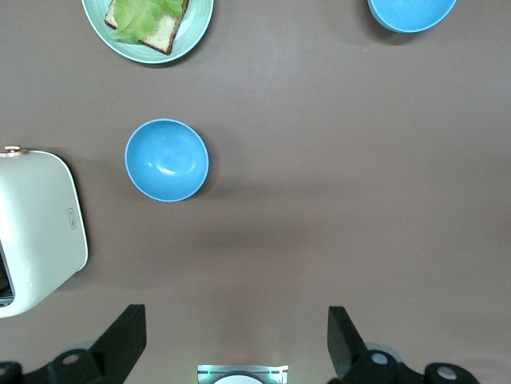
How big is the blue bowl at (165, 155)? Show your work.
Real size ≈ 13.4 cm
Opposite edges: (136, 129), (196, 190)
Apparent size = sqrt((196 - 136)^2 + (190 - 129)^2) = 86 px
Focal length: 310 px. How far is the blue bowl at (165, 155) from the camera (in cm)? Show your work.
Distance from the camera = focal length * real size / apparent size = 310 * 13.4 / 86 = 48.3 cm
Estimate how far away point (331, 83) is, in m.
0.52
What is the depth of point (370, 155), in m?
0.56
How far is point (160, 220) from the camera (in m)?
0.58
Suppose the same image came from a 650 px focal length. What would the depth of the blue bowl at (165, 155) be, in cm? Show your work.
Distance from the camera = focal length * real size / apparent size = 650 * 13.4 / 86 = 101.3 cm
